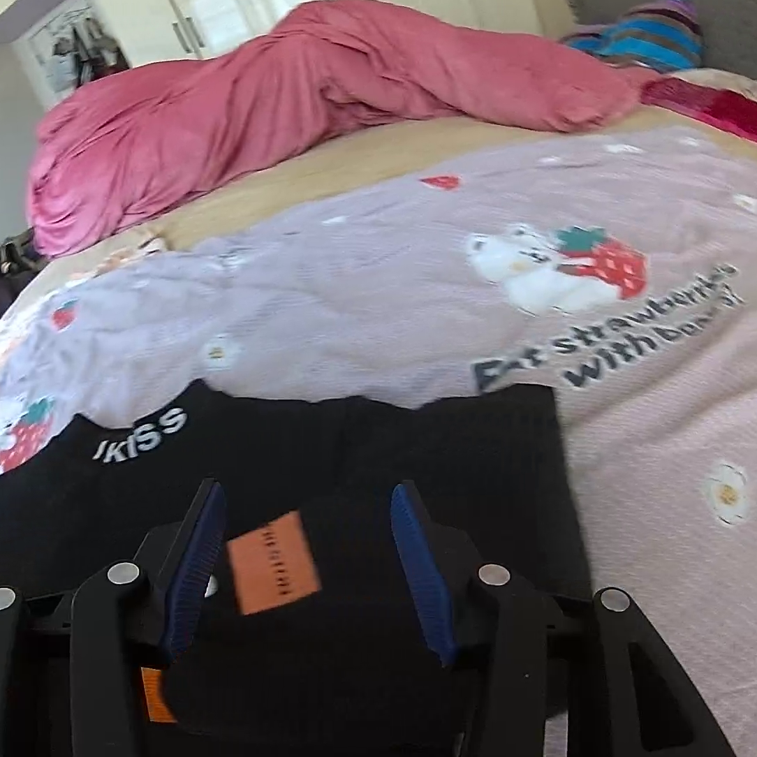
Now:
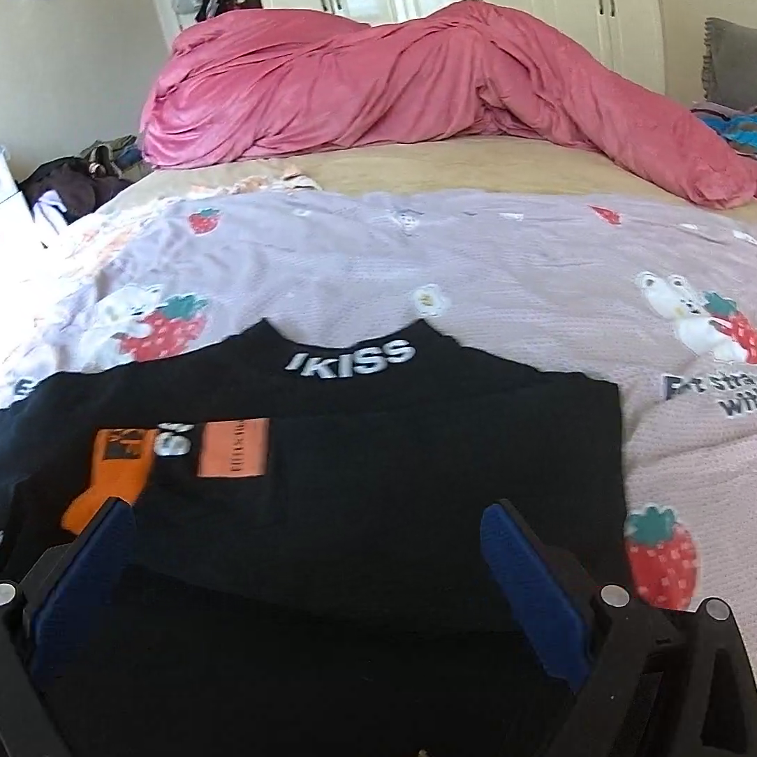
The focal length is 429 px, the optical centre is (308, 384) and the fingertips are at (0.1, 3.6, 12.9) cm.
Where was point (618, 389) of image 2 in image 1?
[398, 406]
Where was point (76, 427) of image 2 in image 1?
out of view
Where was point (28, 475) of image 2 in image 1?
out of view
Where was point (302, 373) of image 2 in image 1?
[104, 460]
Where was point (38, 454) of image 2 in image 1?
out of view
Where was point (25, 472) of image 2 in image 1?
out of view
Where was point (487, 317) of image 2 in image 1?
[272, 353]
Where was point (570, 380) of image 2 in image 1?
[345, 407]
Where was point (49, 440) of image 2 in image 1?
out of view
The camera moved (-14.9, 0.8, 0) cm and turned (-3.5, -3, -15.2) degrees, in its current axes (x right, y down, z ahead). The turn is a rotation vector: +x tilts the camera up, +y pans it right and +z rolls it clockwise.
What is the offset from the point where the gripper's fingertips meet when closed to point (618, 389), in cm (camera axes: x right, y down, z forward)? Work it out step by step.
Match in image 1: (398, 406)
Lens distortion: too large to triangulate
Estimated depth ≈ 23.6 cm
Right of the camera ≈ 21.1 cm
Down from the camera ≈ 0.3 cm
Offset = (right, down, depth) − fingertips = (21.1, 0.3, 23.6) − (0.1, 3.6, 12.9) = (21.0, -3.3, 10.7) cm
Between the fingers? no
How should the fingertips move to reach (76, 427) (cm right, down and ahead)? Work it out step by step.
Match in image 1: out of view, so can't triangulate
Estimated depth ≈ 30.1 cm
Right of the camera ≈ -18.3 cm
Down from the camera ≈ 3.3 cm
Offset = (right, down, depth) − fingertips = (-18.3, 3.3, 30.1) − (0.1, 3.6, 12.9) = (-18.4, -0.3, 17.2) cm
Between the fingers? no
